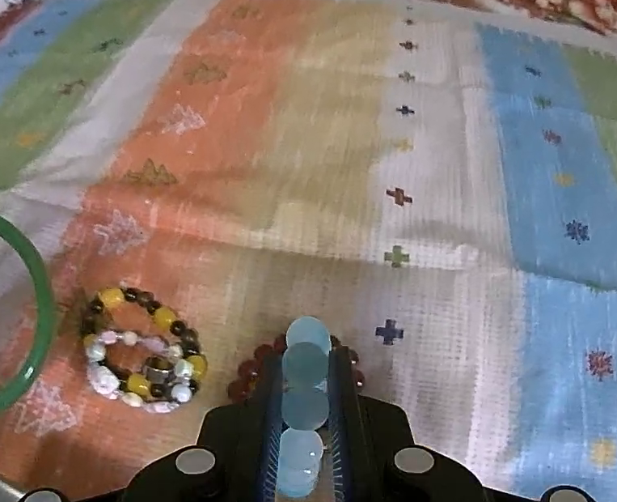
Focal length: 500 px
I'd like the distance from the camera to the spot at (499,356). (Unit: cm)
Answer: 27.7 cm or so.
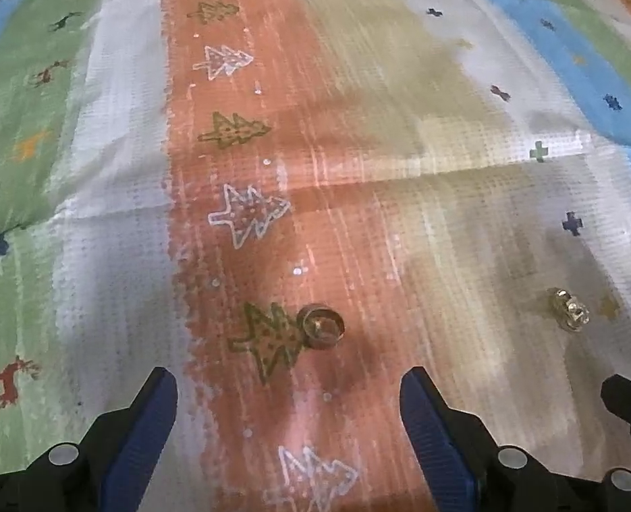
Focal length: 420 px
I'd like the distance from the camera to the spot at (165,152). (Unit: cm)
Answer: 22.8 cm or so.
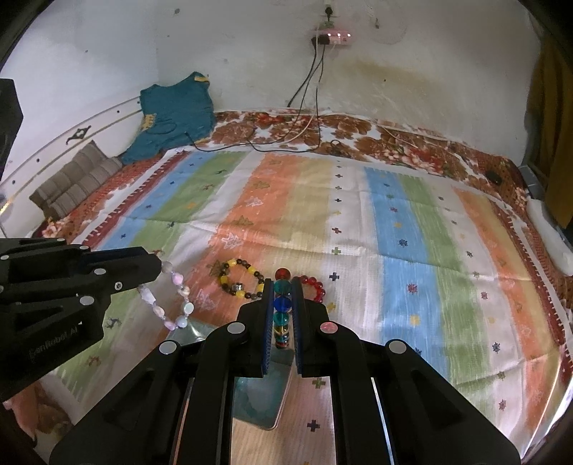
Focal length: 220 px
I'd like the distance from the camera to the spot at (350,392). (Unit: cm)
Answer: 4.9 cm or so.
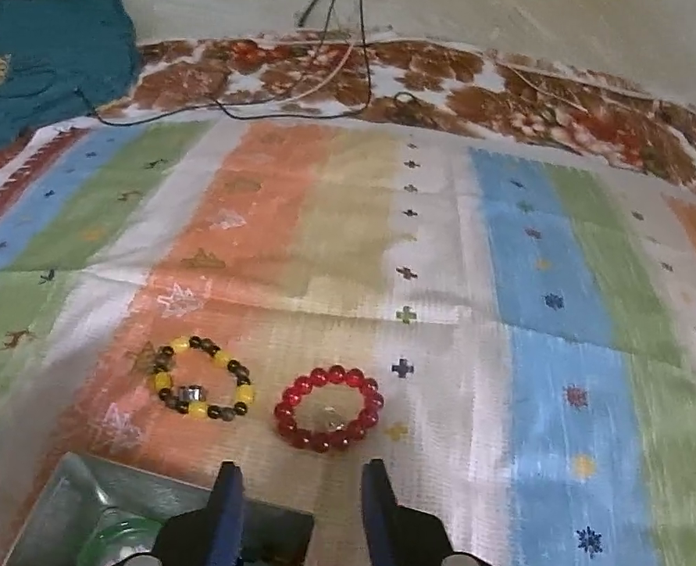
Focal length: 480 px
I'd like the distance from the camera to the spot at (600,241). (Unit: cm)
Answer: 52.4 cm or so.
